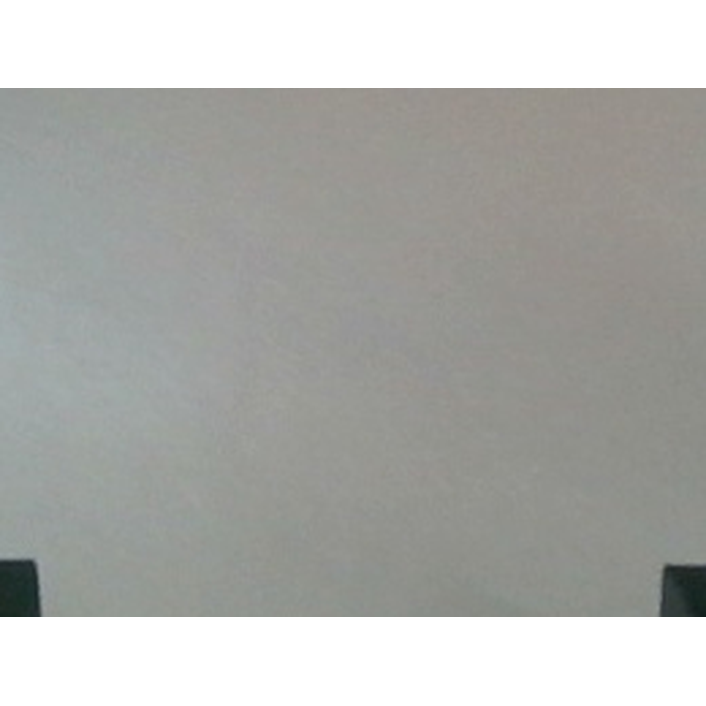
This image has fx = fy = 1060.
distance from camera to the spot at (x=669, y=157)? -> About 43.6 centimeters from the camera.
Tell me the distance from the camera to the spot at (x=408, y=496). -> Roughly 40.1 centimeters from the viewpoint.
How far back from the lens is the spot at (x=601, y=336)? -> Depth: 41.3 centimeters.
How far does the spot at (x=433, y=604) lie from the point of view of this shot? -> That's 38.8 centimeters.
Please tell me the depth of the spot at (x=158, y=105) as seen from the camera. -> The camera is 47.0 centimeters from the spot at (x=158, y=105).
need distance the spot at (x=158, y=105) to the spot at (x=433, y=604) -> Just about 24.6 centimeters.
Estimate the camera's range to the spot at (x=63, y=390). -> The spot at (x=63, y=390) sits about 43.0 centimeters away.
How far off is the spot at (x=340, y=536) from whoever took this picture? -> 39.9 centimeters.
